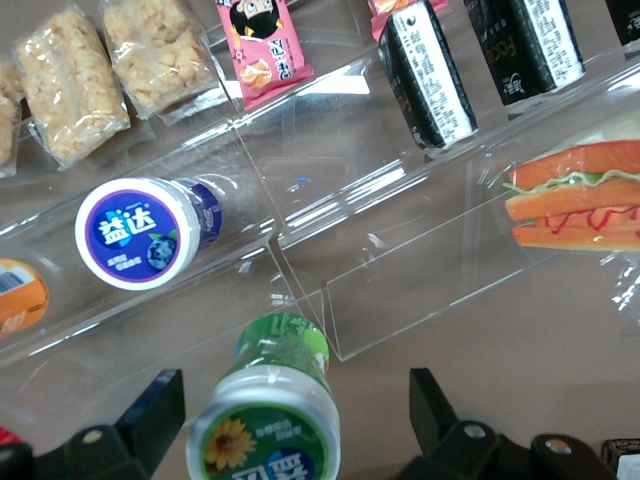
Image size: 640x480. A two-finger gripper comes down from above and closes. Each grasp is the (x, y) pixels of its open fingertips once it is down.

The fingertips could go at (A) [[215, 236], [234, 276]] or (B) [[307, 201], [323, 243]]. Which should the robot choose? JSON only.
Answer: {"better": "B", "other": "off_balance"}

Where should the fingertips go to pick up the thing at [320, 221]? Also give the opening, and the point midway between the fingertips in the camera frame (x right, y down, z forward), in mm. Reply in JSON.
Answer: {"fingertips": [[303, 193], [325, 252]], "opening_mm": 56, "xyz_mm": [-9, -16, 347]}

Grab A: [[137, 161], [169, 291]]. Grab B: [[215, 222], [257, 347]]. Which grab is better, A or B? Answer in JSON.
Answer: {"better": "A", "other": "finger_hits_object"}

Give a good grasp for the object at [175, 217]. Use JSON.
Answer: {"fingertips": [[129, 160], [182, 290]]}

